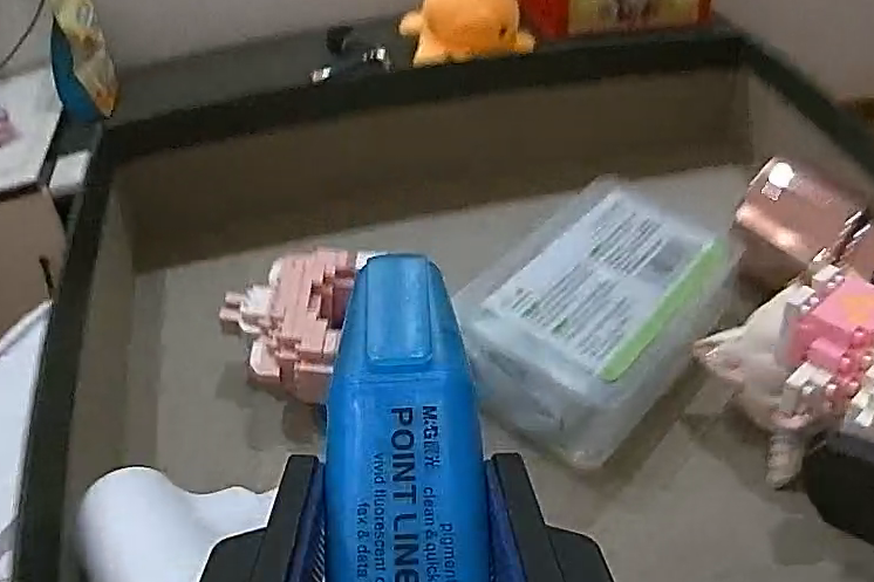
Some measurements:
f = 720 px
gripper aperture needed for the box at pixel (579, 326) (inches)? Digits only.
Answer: 2.4
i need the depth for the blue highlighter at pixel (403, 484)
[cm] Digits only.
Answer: 10.8
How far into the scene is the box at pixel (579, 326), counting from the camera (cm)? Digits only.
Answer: 19.3
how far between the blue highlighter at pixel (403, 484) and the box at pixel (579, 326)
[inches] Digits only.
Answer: 3.9
